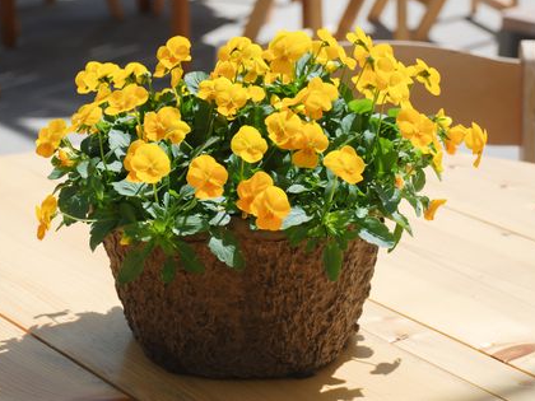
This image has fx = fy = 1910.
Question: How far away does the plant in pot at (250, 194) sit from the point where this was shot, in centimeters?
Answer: It's about 159.9 centimeters away.

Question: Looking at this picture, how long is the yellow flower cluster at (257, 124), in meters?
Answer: Maybe 0.391 meters.

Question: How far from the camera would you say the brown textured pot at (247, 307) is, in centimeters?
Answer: 170.7 centimeters from the camera.

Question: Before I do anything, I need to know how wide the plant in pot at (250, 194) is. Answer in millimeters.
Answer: Something like 401 millimeters.

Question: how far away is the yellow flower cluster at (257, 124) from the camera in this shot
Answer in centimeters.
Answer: 171.4 centimeters or so.

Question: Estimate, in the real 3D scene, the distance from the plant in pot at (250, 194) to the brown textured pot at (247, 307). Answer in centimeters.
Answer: Best guess: 14.9 centimeters.

